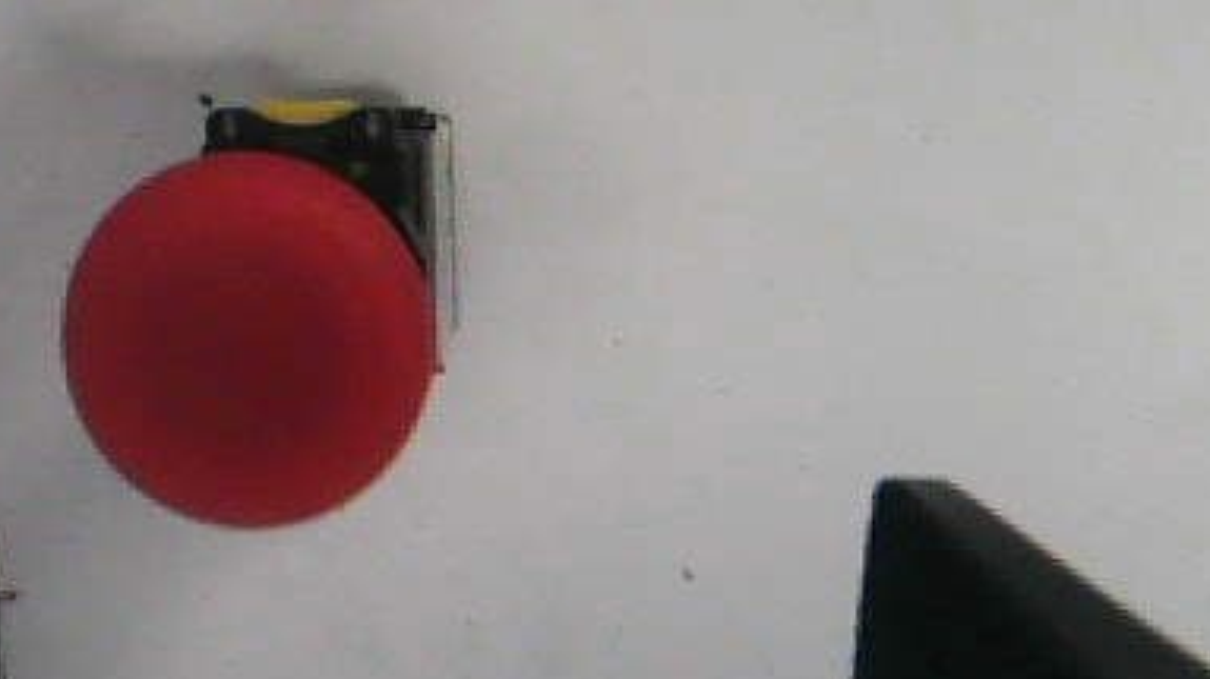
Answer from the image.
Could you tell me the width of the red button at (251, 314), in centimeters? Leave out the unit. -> 3.7
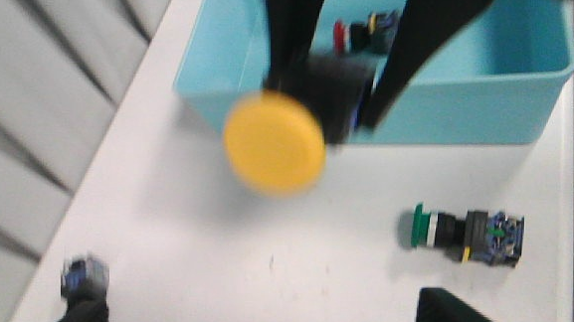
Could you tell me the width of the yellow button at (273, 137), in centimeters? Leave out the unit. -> 4.0
